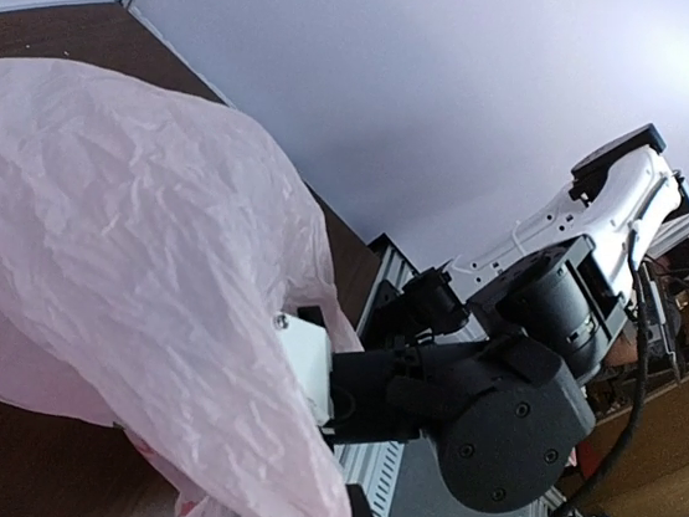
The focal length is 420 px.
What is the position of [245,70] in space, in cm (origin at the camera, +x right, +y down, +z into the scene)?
(-17.6, -34.0, 68.9)

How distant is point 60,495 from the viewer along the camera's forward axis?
21.1cm

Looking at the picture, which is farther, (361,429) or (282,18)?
(282,18)

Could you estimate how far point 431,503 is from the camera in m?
0.465

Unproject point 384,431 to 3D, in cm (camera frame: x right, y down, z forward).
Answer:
(2.2, 9.4, 21.4)

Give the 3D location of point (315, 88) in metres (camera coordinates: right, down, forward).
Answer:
(-0.048, -0.291, 0.679)

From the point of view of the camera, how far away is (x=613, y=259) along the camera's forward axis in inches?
9.08

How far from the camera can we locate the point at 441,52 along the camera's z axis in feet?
1.966

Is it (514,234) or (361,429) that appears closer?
(361,429)

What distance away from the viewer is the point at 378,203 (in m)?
0.753

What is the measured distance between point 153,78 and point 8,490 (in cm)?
56.9

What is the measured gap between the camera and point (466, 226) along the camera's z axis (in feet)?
2.406

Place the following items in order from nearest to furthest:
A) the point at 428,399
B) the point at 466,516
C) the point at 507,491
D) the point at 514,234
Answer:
the point at 507,491 → the point at 428,399 → the point at 514,234 → the point at 466,516

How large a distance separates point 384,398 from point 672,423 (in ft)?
8.640

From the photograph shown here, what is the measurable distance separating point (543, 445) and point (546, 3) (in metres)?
0.641

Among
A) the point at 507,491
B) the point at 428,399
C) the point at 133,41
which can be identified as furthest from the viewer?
the point at 133,41

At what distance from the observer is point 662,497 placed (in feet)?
5.166

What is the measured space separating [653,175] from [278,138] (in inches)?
24.15

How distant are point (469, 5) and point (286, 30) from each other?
0.997 ft

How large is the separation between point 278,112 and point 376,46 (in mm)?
212

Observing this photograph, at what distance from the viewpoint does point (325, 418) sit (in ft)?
0.666

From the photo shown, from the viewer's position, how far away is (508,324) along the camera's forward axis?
0.217 meters

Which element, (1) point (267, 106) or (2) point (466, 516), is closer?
(2) point (466, 516)
